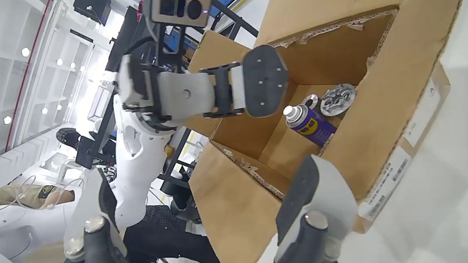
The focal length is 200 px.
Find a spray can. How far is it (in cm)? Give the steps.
Location: (301, 119)
Edge pixels: (300, 133), (314, 113)
Size in the image = sqrt((314 - 300)^2 + (133 - 113)^2) = 24 px
Actual size ≈ 4.0 cm
Depth = focal length * actual size / size in the image = 200 * 4.0 / 24 = 33.3 cm
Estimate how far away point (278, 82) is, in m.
0.165
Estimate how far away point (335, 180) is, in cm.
8.0
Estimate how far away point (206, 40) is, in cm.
45.1
